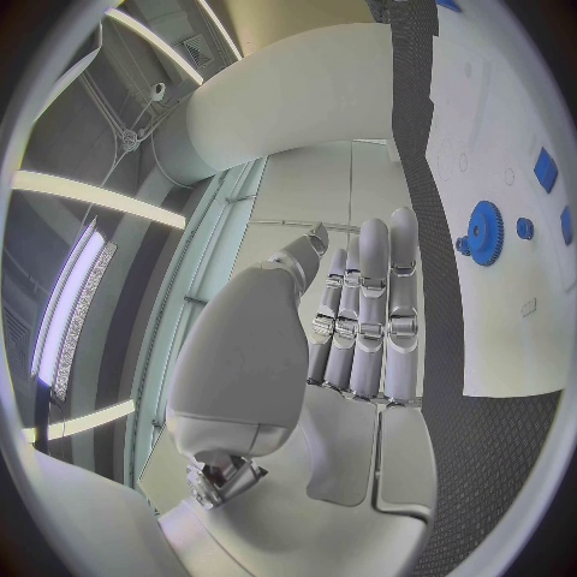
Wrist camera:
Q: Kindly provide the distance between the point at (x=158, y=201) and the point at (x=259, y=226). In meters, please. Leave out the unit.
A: 1.252
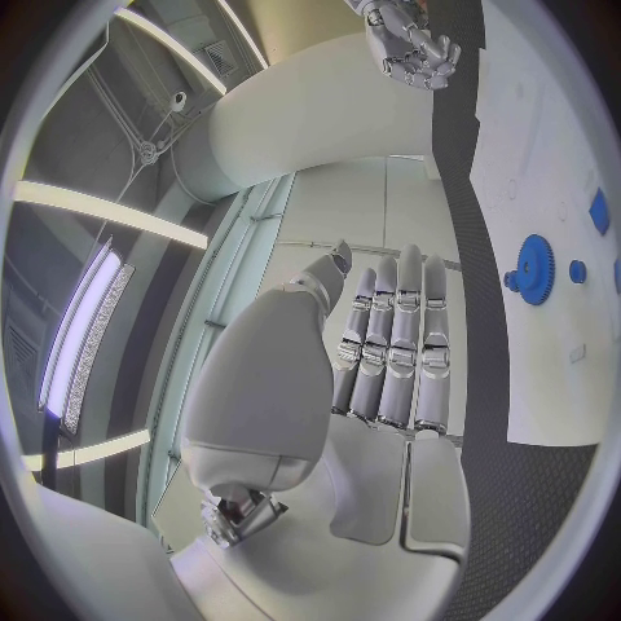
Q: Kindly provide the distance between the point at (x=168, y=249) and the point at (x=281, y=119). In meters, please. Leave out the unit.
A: 1.493
